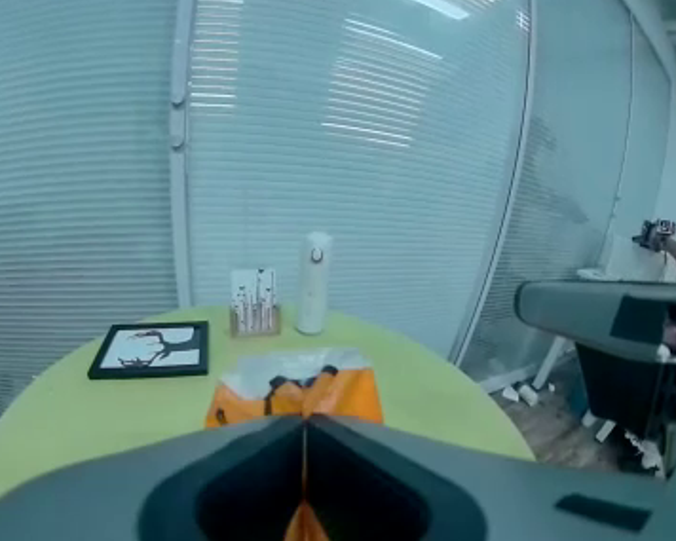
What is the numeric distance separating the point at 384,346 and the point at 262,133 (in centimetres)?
53.8

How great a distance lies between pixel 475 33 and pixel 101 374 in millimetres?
1214

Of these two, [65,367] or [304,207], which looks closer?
[65,367]

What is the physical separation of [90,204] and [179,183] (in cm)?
21.2

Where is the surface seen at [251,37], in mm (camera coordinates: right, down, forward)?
(-174, -513, 505)

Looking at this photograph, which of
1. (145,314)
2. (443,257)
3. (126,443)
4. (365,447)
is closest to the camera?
(365,447)

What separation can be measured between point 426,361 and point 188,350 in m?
0.445

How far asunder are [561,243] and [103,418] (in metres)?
1.736

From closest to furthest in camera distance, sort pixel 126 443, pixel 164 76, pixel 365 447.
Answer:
pixel 365 447 → pixel 126 443 → pixel 164 76

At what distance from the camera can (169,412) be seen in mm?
328

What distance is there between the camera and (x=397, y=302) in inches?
37.81

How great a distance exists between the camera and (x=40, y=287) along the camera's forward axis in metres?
0.482

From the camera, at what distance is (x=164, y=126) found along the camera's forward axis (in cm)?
50.6

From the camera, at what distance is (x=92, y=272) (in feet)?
1.764

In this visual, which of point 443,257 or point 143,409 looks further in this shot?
point 443,257

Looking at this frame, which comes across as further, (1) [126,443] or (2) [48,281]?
(2) [48,281]

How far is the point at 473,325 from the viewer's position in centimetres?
117.9

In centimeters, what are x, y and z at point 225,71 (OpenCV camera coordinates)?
(-23.3, -43.5, 51.5)

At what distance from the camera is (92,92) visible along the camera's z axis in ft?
1.336

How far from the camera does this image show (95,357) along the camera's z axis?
35.9 centimetres

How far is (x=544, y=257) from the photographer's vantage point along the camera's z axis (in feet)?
4.010

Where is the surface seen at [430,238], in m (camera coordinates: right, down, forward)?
(0.295, -0.103, 0.904)

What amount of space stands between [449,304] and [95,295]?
114.9 cm
